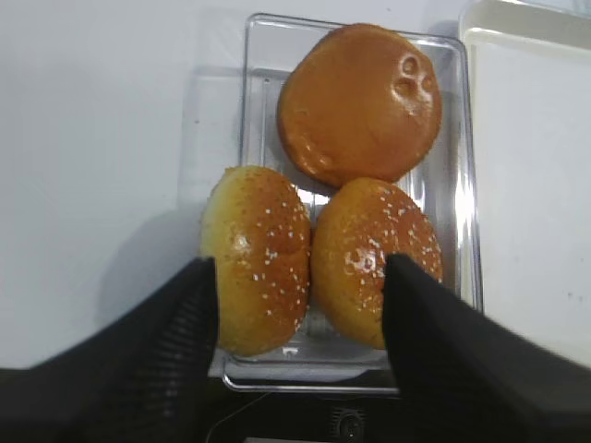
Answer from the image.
Is the surface at (483, 18) nearer to the camera than the surface at (434, 404), or the other way round? Answer in JSON.
Answer:
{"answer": "surface at (434, 404)"}
Q: distance between the surface at (92, 317) and the surface at (260, 317), in centimeters? Answer in JSON.
Answer:
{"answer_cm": 11.4}
Camera distance of the surface at (469, 240), in centimeters? Answer in JSON.
Answer:
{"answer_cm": 28.4}
Can you measure the surface at (469, 240) to the surface at (434, 404), in centimeters? Answer in JSON.
Answer:
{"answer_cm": 21.7}
Give me the range from the camera to the surface at (92, 317). In centimeters, please. Answer in JSON.
Answer:
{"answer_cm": 25.3}
Is the surface at (82, 173) less than 54 cm from the camera? Answer in JSON.
Answer:
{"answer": true}
camera to the surface at (260, 317) distance pls
In centimeters, please. Answer in JSON.
Answer:
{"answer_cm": 19.6}
Camera distance of the surface at (76, 376), in centimeters? Answer in JSON.
Answer:
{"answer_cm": 6.3}
